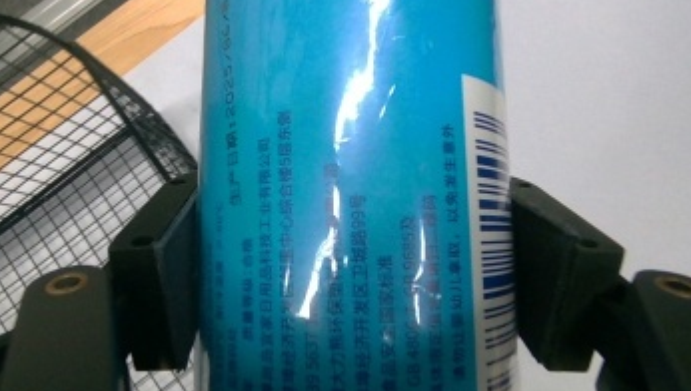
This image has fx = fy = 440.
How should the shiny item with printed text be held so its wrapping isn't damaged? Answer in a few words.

Firmly but without crushing it

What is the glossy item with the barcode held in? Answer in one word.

gripper

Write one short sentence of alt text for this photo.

A blue package with Chinese text and a barcode is held between two black gripper jaws, near a black wire mesh basket.

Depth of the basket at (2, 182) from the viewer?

Approximately 26cm.

